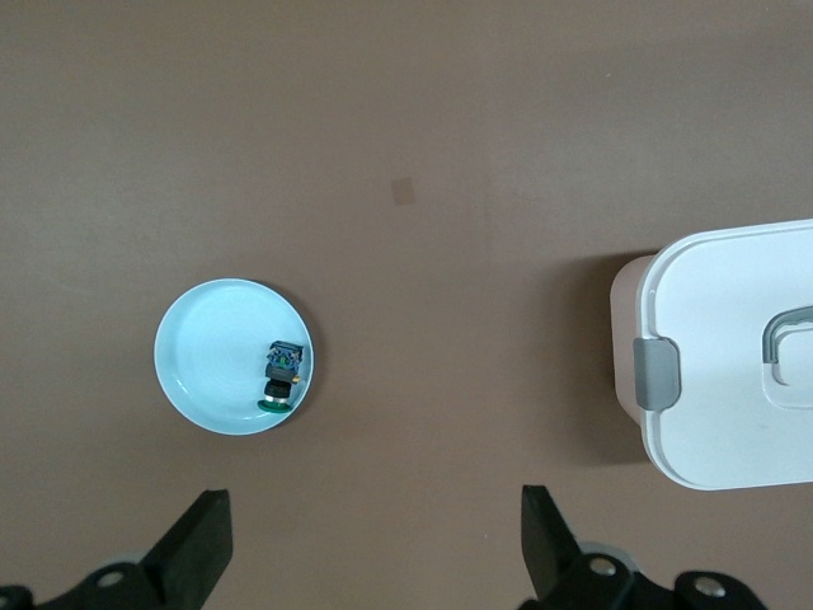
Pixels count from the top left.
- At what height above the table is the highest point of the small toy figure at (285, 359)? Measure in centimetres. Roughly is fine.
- 3 cm
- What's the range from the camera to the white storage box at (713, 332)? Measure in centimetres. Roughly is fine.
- 43 cm
